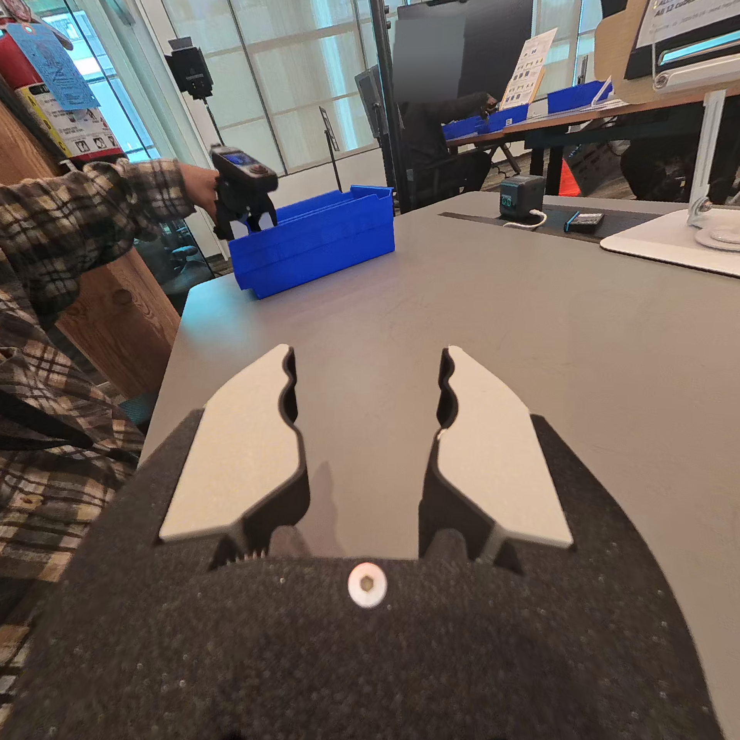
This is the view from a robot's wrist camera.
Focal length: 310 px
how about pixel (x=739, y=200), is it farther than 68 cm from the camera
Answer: yes
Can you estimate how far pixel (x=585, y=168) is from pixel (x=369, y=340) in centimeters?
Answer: approximately 290.0 cm
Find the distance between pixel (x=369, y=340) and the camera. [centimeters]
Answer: approximately 35.0 cm
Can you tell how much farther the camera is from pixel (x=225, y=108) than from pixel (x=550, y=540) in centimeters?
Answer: approximately 391.6 cm
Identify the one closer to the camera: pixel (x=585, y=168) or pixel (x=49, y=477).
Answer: pixel (x=49, y=477)
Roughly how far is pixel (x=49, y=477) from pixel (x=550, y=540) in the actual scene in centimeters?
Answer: approximately 33.3 cm
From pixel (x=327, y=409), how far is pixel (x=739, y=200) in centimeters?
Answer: approximately 163.6 cm
